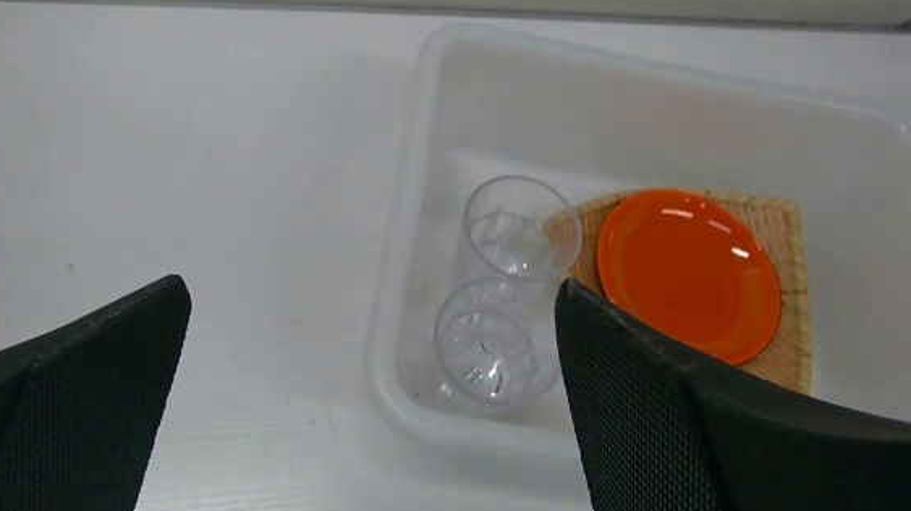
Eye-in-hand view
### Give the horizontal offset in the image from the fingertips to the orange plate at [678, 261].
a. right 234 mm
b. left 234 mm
a

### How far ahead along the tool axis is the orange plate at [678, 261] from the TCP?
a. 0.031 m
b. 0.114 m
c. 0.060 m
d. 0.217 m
d

